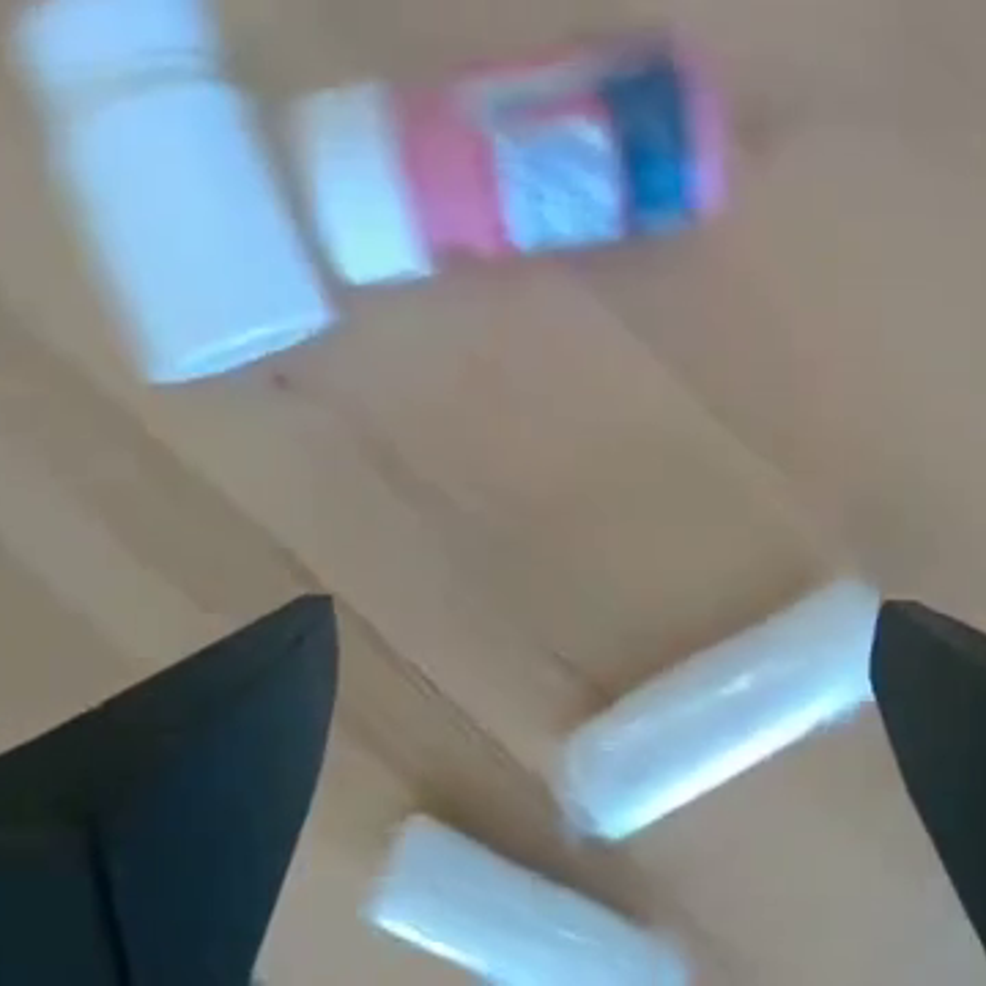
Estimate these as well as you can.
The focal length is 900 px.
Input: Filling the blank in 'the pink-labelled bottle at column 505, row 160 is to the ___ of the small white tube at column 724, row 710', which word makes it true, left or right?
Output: left
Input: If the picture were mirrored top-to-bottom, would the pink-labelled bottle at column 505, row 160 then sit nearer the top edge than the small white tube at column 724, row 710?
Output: no
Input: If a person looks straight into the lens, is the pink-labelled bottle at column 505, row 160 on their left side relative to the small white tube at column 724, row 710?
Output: no
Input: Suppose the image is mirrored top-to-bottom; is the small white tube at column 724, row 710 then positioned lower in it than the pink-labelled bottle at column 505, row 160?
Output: no
